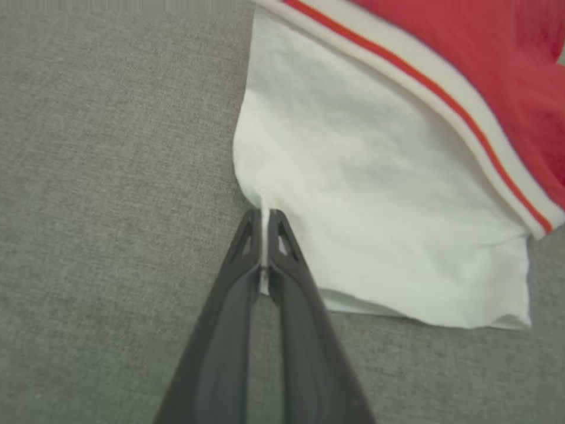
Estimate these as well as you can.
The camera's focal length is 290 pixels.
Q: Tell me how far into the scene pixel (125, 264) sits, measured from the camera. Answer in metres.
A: 0.097 m
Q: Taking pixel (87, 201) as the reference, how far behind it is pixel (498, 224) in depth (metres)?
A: 0.027 m
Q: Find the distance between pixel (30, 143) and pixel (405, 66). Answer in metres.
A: 0.152 m
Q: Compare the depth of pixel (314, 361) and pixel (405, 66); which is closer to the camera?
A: Pixel (314, 361)
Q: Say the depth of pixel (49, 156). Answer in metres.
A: 0.104 m
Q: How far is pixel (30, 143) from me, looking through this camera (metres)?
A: 0.104 m
